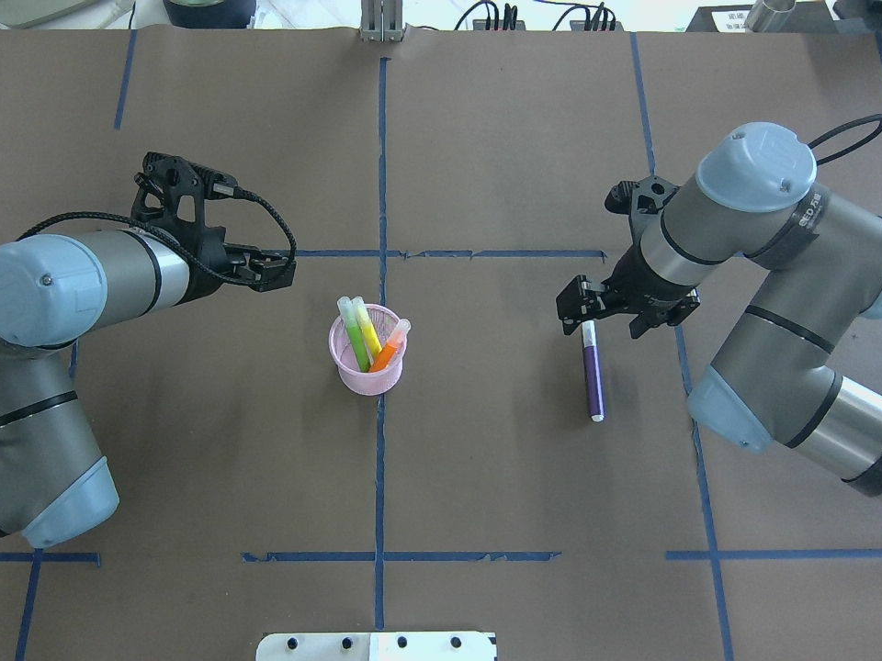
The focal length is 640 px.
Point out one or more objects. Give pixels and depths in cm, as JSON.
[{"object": "steel cup", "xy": [765, 16], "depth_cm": 107.4}, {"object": "aluminium frame post", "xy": [381, 20], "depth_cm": 99.4}]
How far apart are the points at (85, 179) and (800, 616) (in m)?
1.09
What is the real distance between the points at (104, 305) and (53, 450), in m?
0.13
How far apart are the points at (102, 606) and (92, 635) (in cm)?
3.1
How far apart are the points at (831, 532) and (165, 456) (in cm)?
81.2
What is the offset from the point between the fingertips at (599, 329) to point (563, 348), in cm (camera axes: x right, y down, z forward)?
-2.8, 2.6, 6.2
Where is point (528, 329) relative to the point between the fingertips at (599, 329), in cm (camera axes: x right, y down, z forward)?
-7.3, 0.0, 6.7
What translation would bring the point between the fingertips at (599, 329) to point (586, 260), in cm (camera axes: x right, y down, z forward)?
1.5, -9.6, 10.5
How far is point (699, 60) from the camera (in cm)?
102.4
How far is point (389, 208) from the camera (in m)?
0.92
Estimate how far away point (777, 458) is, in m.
0.80
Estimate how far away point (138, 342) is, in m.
0.85
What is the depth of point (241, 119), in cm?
97.6
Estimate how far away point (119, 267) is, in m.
0.49
